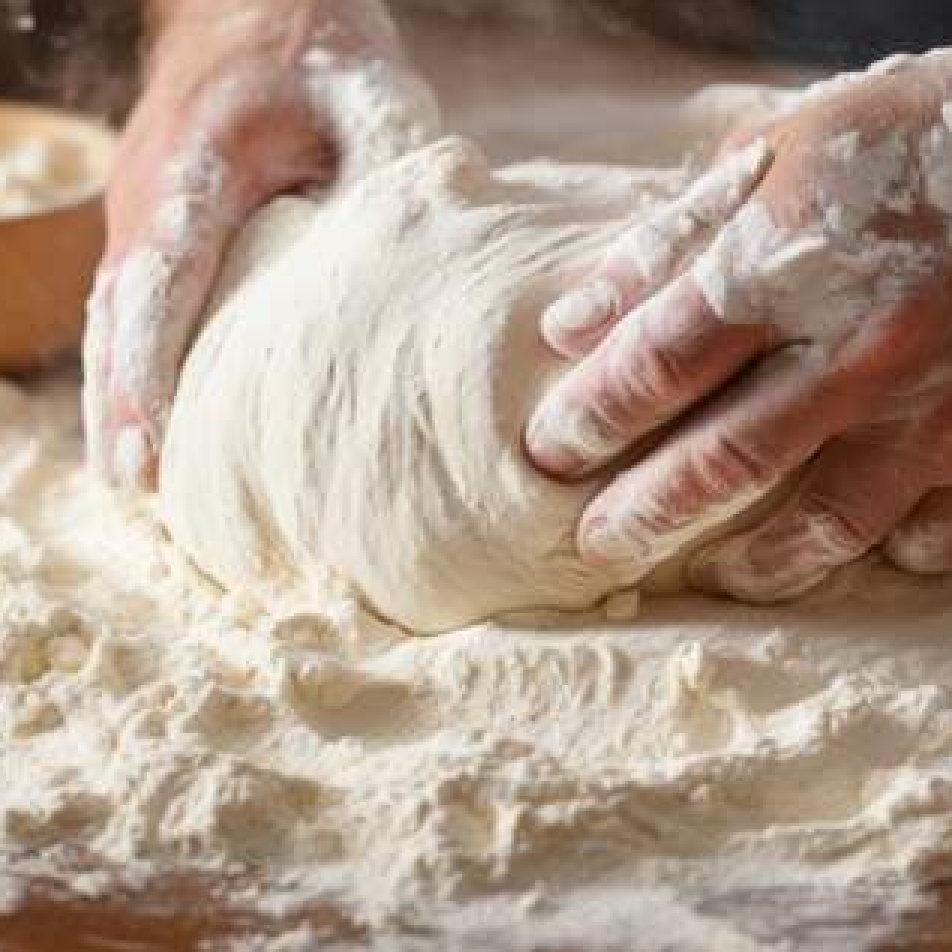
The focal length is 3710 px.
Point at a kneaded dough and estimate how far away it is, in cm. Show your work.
Location: (400, 382)
Edges: (244, 593), (713, 88)
Apparent size = √((713 - 244)² + (593 - 88)²) = 689 px
Actual size ≈ 20.3 cm
Depth = focal length · actual size / apparent size = 3710 · 20.3 / 689 = 109.3 cm
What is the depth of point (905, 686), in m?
1.06
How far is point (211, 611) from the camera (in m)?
1.11
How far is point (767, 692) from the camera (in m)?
1.05
